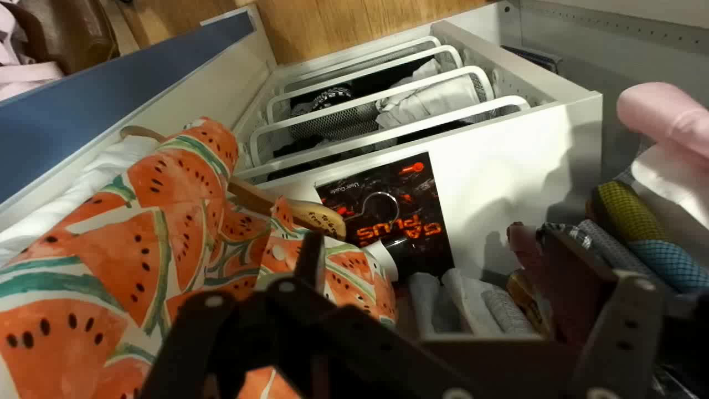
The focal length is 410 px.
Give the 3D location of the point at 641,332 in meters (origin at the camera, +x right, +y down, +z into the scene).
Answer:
(0.063, 0.029, 0.090)

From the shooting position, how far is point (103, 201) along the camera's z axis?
23.2 cm

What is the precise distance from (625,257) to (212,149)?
0.369 meters

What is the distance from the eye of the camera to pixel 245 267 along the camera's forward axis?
400 mm

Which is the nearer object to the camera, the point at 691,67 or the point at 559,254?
the point at 559,254

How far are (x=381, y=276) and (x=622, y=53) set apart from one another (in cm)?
51.2

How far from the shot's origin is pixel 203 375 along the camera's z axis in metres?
0.083

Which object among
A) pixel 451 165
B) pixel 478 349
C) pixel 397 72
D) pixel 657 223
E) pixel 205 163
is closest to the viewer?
pixel 478 349

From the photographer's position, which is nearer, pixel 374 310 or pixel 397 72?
pixel 374 310

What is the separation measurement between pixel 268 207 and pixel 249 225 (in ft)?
0.098

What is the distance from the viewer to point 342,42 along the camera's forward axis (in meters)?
1.076

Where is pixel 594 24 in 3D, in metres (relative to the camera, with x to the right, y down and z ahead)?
(0.396, -0.297, 0.679)

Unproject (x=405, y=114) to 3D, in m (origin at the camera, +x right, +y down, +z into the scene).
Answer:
(0.076, -0.141, 0.648)

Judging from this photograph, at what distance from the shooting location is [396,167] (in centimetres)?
46.9

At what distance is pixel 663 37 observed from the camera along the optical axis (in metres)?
0.540

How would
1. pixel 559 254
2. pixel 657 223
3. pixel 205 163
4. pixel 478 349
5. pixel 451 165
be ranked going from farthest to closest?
pixel 451 165 > pixel 657 223 > pixel 205 163 > pixel 559 254 > pixel 478 349

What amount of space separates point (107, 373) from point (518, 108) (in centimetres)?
51.3

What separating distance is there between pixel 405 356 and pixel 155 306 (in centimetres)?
19.9

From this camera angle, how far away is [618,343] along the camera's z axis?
87 millimetres

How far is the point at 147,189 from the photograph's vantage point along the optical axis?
0.838ft

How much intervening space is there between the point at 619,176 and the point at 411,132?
9.80 inches

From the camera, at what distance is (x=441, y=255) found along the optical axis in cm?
53.6
